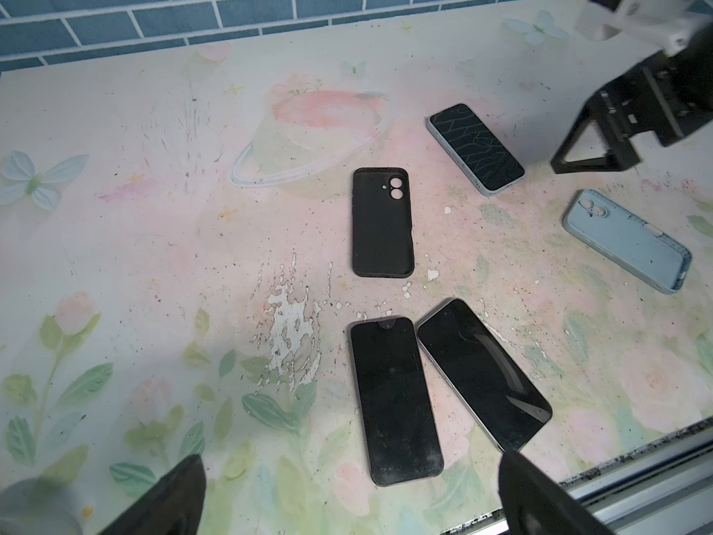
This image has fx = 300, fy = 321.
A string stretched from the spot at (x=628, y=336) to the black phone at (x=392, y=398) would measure 29cm.
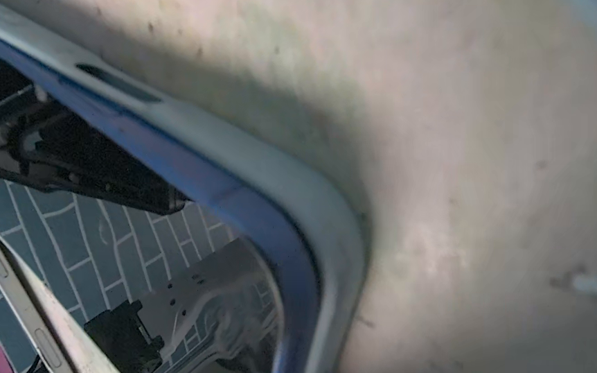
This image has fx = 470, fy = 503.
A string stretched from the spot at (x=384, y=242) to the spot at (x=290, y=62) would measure 3cm.
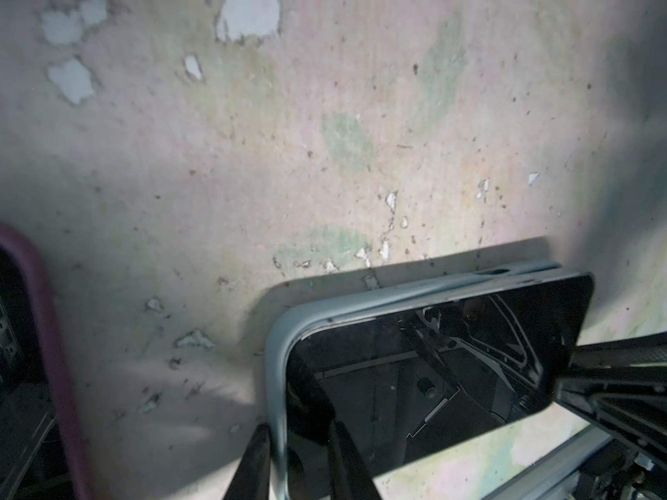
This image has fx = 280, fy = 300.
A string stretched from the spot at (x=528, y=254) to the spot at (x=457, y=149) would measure 7cm.
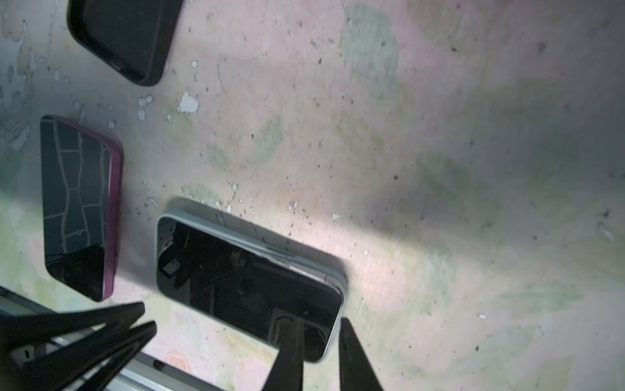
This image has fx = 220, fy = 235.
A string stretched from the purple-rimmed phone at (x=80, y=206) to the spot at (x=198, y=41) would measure 16cm.
